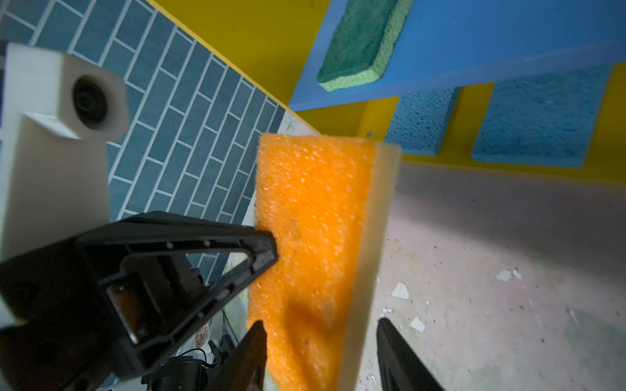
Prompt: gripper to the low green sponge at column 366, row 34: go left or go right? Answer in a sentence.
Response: To center on the low green sponge at column 366, row 34, the arm must translate right.

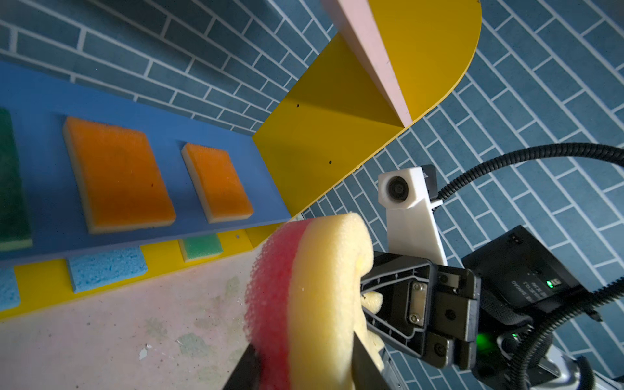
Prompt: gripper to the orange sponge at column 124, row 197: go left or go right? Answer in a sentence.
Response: To center on the orange sponge at column 124, row 197, the arm must translate left.

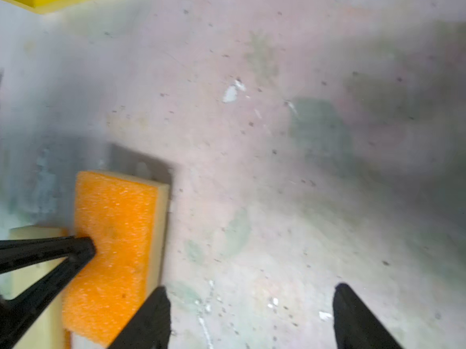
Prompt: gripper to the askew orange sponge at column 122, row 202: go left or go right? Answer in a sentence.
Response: To center on the askew orange sponge at column 122, row 202, the arm must translate left.

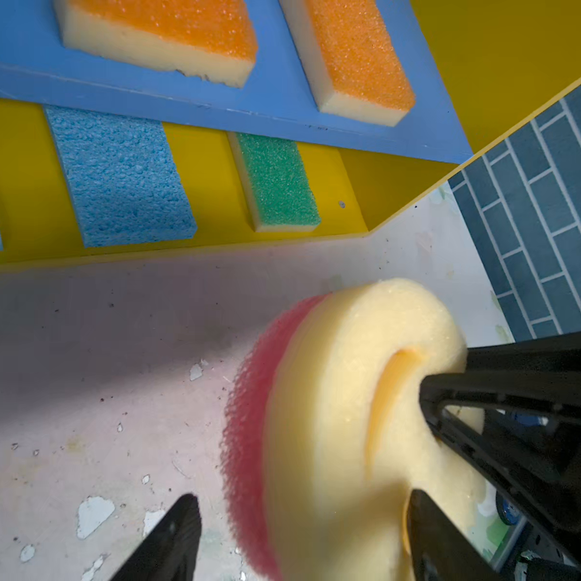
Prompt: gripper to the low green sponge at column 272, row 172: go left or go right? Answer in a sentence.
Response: To center on the low green sponge at column 272, row 172, the arm must translate left.

